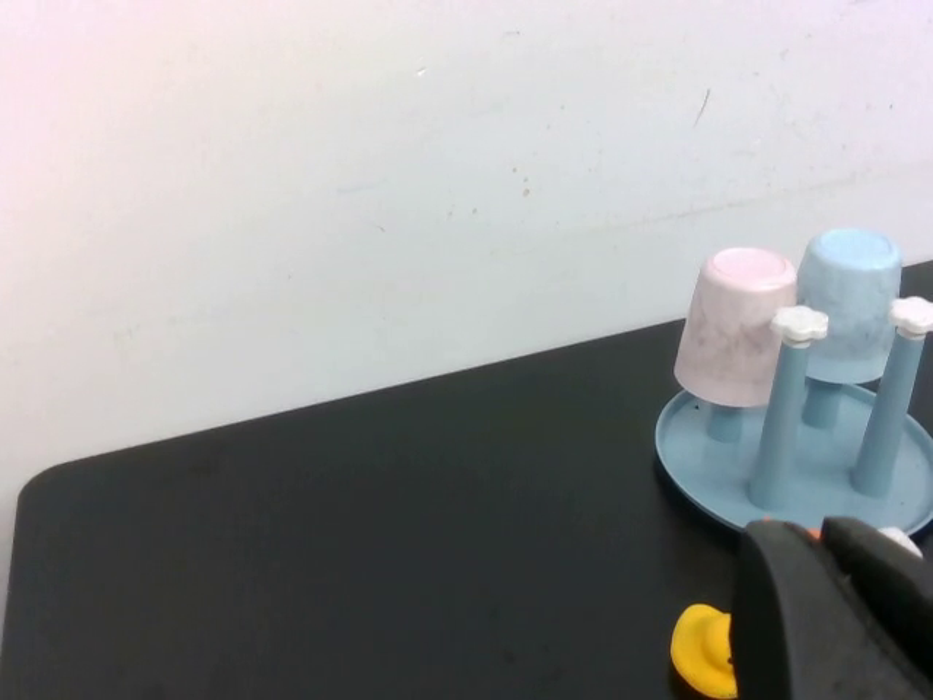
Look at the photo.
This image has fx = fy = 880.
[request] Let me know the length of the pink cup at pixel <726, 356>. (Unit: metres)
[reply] I'd say 0.106 metres.
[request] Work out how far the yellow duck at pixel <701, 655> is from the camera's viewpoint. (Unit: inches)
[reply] Close to 18.5 inches.
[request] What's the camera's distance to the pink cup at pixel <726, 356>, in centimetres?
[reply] Somewhere near 57.3 centimetres.
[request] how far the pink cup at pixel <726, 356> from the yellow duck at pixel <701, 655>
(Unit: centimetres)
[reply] Looks like 19.3 centimetres.
